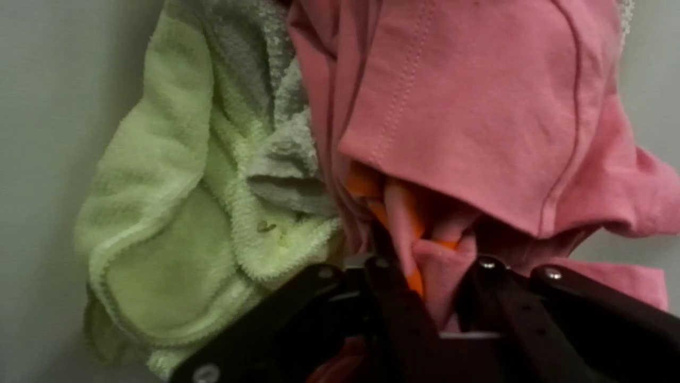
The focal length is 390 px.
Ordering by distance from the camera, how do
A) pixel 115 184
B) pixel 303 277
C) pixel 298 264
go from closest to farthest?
pixel 303 277, pixel 115 184, pixel 298 264

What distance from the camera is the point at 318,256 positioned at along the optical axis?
16.4 centimetres

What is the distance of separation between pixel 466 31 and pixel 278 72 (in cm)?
7.1

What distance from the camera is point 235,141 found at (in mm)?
161

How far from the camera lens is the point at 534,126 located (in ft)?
0.415

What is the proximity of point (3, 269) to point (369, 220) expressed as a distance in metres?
0.126

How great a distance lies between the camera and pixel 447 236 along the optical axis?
13.5 centimetres

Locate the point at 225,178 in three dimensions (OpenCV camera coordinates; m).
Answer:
(-0.049, -0.006, 0.163)

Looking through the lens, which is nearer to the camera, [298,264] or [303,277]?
[303,277]

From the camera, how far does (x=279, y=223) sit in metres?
0.168

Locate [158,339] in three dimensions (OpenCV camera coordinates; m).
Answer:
(-0.070, 0.056, 0.149)

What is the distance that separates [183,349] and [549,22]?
17.8 centimetres

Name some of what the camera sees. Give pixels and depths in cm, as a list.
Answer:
- pink cloth (467, 122): 12.6 cm
- pale green cloth (175, 255): 15.1 cm

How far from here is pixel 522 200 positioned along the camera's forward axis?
128mm

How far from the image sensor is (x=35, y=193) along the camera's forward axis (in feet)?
0.451

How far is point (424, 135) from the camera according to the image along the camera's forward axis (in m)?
0.127

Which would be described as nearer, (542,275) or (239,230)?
(542,275)

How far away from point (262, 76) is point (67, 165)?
0.083 meters
